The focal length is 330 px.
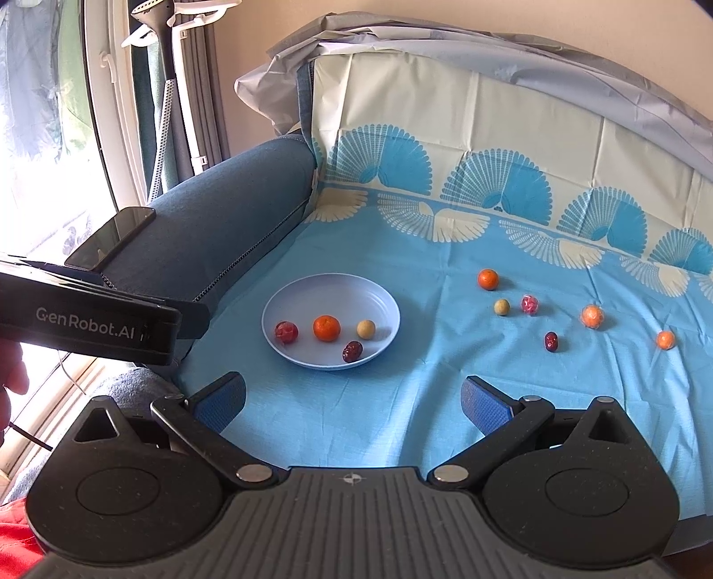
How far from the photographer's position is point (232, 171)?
0.60 metres

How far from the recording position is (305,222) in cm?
76.5

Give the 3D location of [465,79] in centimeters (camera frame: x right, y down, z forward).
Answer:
(25.1, -49.7, 61.1)

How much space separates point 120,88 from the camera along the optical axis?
29.91 inches

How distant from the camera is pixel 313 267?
1.988 feet

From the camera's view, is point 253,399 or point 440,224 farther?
point 440,224

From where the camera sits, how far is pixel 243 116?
1.02m

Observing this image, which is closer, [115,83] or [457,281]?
[457,281]

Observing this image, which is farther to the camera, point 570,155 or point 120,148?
point 120,148

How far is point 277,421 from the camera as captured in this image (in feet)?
1.23

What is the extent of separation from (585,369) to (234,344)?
52.1cm

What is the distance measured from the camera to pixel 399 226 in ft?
2.39

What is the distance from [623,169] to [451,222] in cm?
47.6

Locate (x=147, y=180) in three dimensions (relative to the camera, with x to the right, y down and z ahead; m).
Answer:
(-0.698, -0.401, 0.922)

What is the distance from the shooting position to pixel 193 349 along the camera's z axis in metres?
0.43

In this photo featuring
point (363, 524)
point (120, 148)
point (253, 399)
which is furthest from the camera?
point (120, 148)

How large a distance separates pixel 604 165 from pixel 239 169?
82.9 centimetres

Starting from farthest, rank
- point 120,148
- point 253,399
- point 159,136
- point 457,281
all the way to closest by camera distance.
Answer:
point 120,148 → point 159,136 → point 457,281 → point 253,399

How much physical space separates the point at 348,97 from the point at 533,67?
449 mm

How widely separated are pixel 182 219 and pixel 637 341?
2.609 ft

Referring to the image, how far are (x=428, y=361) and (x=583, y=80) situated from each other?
2.345 feet

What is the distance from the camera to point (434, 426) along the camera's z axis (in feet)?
1.19

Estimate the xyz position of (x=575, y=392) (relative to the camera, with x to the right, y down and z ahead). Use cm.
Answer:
(30.8, 13.0, 37.7)
